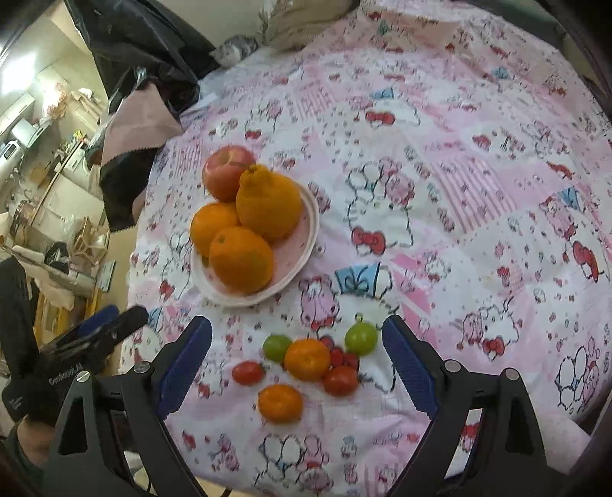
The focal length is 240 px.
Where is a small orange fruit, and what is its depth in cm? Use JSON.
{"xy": [241, 257], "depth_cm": 24.0}
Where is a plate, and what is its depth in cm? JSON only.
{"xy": [292, 252], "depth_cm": 29.6}
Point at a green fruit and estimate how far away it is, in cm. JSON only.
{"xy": [360, 338], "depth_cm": 20.2}
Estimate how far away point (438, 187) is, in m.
0.237
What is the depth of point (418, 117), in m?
0.289
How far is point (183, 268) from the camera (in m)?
0.356
